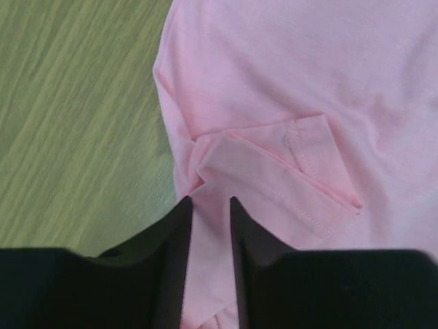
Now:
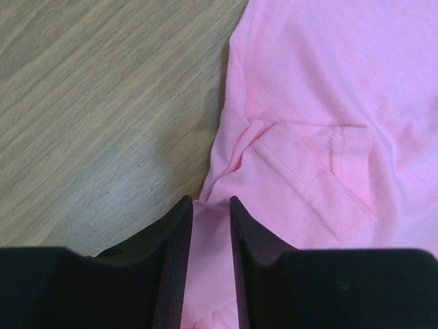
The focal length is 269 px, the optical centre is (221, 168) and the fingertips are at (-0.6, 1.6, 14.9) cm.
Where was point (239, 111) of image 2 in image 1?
[177, 134]
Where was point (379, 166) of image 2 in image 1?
[352, 151]
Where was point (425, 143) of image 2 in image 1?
[403, 114]
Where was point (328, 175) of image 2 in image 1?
[292, 174]
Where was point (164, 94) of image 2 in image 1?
[121, 131]
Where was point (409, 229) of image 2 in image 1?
[408, 213]
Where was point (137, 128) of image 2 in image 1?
[108, 166]
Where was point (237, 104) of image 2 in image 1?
[174, 129]
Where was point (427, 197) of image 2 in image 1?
[428, 173]
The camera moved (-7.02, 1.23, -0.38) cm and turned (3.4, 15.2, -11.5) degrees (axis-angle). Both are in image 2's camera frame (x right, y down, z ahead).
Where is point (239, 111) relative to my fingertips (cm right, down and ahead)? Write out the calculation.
Match in image 1: (177, 134)
Lens distortion: small
Corrected for the turn = (177, 134) rotated by (-3.4, -15.2, 11.5) degrees = (107, 132)
Parallax in x = 107 - 239 = -132 px
Pixels from centre = 107 - 221 = -114 px
Depth = (focal length * move right - pixels from centre * move ahead) / parallax = (269 * (-7.02) - (-114) * (-0.38)) / (-132) = (-1888.38 - 43.32) / (-132) = -1931.7 / (-132) = 14.6 cm
Right of the camera = (x - centre x) * depth / focal length = (239 - 221) * 14.6 / 269 = 1.0 cm
Down from the camera = (y - centre y) * depth / focal length = (111 - 168) * 14.6 / 269 = -3.1 cm
Offset = (right, down, depth) - fingertips = (1.0, -3.1, 14.6) - (-0.6, 1.6, 14.9) = (1.6, -4.7, -0.3) cm
Is that point where the fingertips would close? no
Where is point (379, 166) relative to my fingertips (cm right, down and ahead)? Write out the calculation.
Match in image 1: (352, 151)
Lens distortion: small
Corrected for the turn = (352, 151) rotated by (-3.4, -15.2, 11.5) degrees = (272, 185)
Parallax in x = 272 - 379 = -107 px
Pixels from centre = 272 - 221 = 51 px
Depth = (focal length * move right - pixels from centre * move ahead) / parallax = (269 * (-7.02) - 51 * (-0.38)) / (-107) = (-1888.38 - (-19.38)) / (-107) = -1869 / (-107) = 17.5 cm
Right of the camera = (x - centre x) * depth / focal length = (379 - 221) * 17.5 / 269 = 10.3 cm
Down from the camera = (y - centre y) * depth / focal length = (166 - 168) * 17.5 / 269 = -0.1 cm
Offset = (right, down, depth) - fingertips = (10.3, -0.1, 17.5) - (-0.6, 1.6, 14.9) = (10.9, -1.7, 2.6) cm
Is that point where the fingertips would close? no
